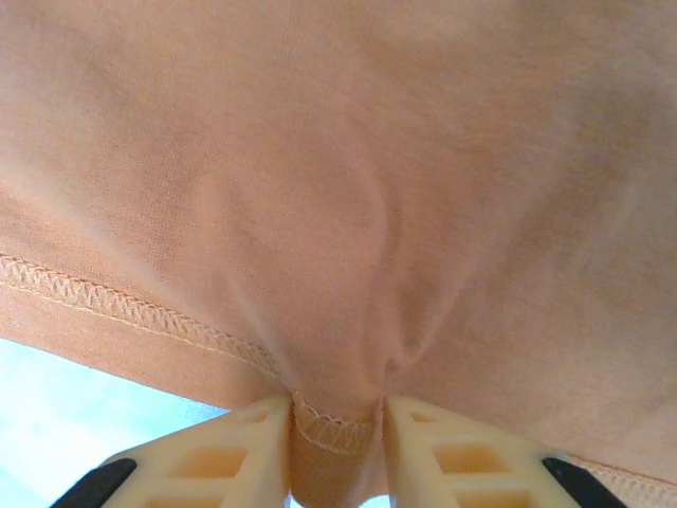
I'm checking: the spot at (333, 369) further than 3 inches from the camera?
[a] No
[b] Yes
b
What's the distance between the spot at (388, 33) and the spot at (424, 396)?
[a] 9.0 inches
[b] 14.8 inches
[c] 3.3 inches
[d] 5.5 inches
c
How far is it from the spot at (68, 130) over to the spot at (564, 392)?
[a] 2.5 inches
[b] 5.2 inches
b
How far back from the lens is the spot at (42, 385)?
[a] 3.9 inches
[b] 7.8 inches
a
